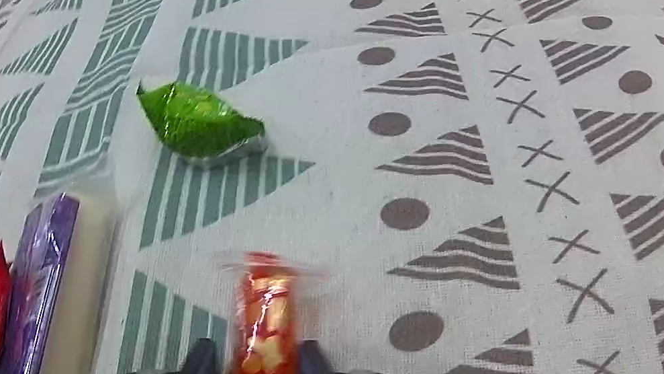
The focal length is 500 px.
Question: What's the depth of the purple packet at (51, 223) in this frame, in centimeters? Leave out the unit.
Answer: 19.2

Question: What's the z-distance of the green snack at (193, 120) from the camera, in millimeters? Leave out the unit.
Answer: 205

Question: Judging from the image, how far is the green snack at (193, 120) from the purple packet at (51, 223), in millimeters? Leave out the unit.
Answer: 73

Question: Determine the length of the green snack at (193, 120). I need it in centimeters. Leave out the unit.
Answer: 5.8

